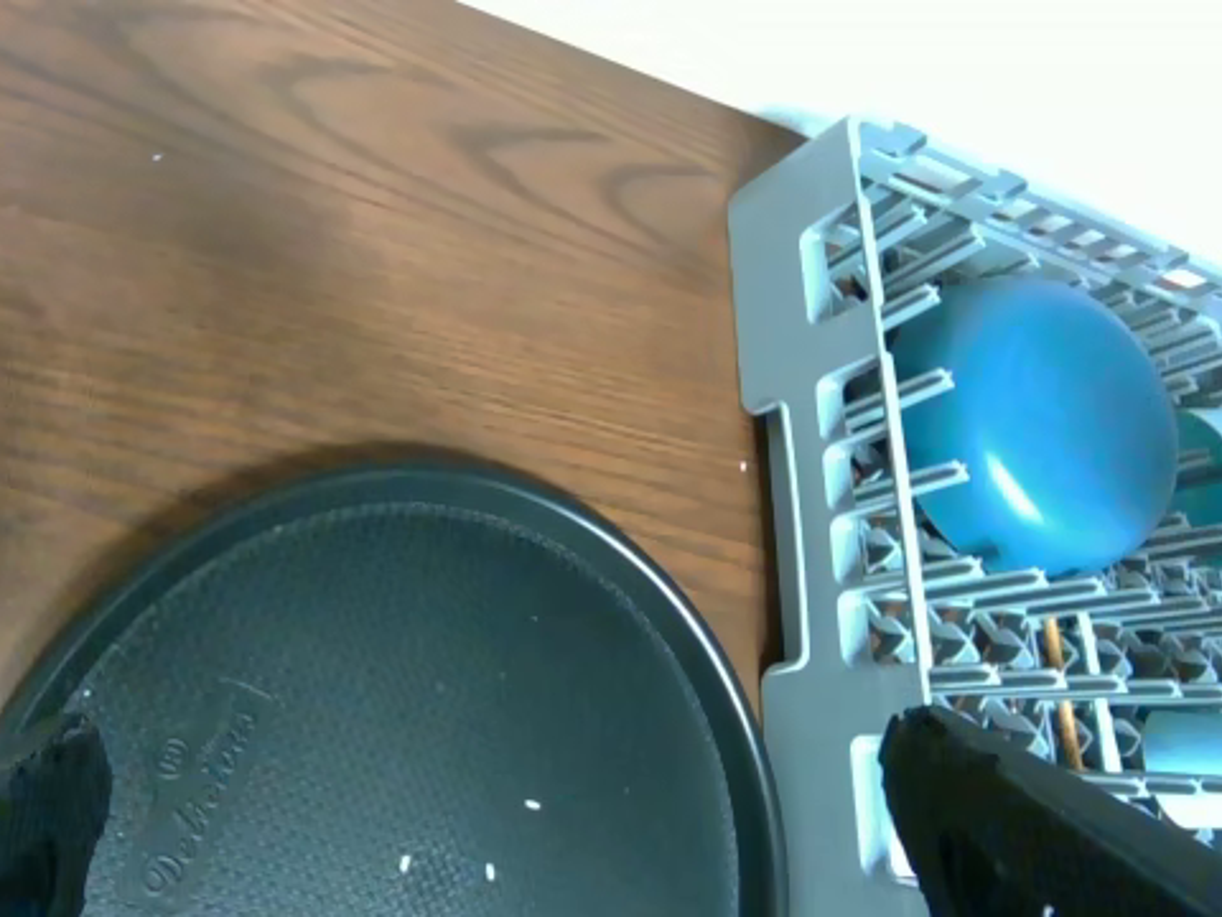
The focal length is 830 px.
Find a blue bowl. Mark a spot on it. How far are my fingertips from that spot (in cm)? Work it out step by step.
Where the fingertips would meet: pixel (491, 752), depth: about 9.5 cm
Blue bowl: pixel (1050, 419), depth: about 46.5 cm
Forward = object depth - fingertip depth = 46.5 - 9.5 = 37.0 cm
Right of the fingertips: about 31.2 cm
Down from the fingertips: about -5.7 cm
Straight-line distance = sqrt(forward^2 + right^2 + down^2) = sqrt(37.0^2 + 31.2^2 + (-5.7)^2) = 48.7 cm
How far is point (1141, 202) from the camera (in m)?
0.684
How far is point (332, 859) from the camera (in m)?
0.335
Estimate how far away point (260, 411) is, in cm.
37.7
